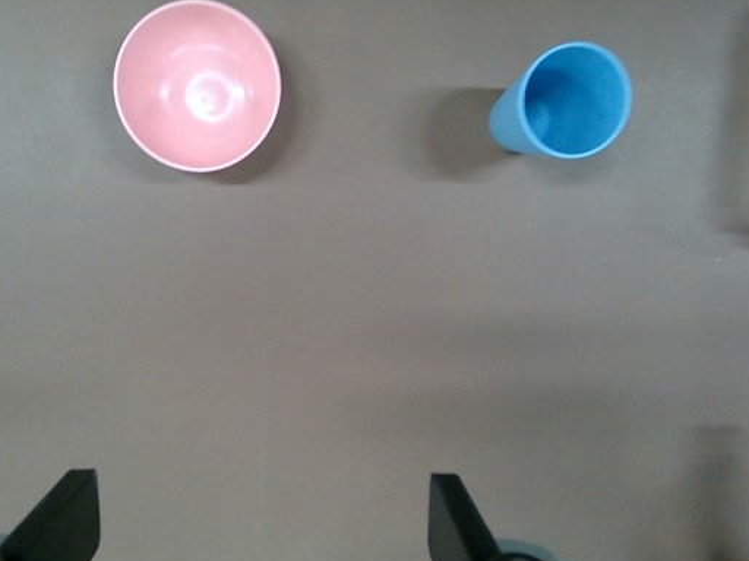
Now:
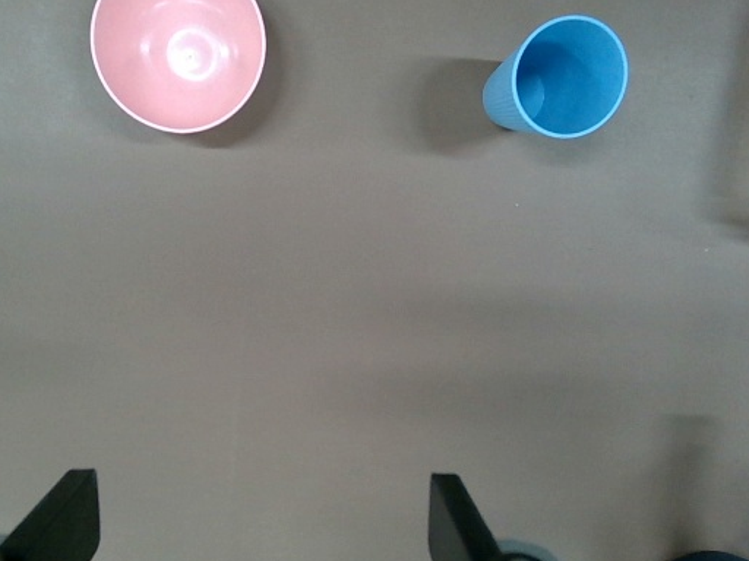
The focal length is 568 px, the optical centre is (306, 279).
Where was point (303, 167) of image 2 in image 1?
[319, 198]
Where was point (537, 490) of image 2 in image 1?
[568, 508]
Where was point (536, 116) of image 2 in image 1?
[542, 138]
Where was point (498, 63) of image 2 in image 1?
[502, 90]
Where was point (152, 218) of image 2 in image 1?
[176, 254]
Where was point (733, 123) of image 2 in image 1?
[735, 136]
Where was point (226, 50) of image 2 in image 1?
[241, 91]
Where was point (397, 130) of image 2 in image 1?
[408, 159]
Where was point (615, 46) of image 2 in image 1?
[614, 69]
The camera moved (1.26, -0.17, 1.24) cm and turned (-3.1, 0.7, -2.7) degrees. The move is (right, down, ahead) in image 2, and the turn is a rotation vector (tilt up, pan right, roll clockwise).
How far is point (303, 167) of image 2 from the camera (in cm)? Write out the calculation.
Match in image 1: (319, 198)
Lens distortion: small
Corrected for the turn = (319, 198) rotated by (3.1, -0.7, 2.7) degrees = (317, 167)
Disparity in x = 317 - 303 = 14 px
Pixels from centre = 317 - 306 = 11 px
Depth = (focal length · move right - pixels from centre · move ahead) / disparity = (568 · 1.26 - 11 · 1.24) / 14 = (715.68 - 13.64) / 14 = 702.04 / 14 = 50.1 cm
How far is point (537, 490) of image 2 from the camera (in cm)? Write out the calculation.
Match in image 1: (568, 508)
Lens distortion: small
Corrected for the turn = (568, 508) rotated by (3.1, -0.7, 2.7) degrees = (544, 483)
Disparity in x = 544 - 537 = 7 px, too small to triangulate
Depth by eye ≈ 57.2 cm
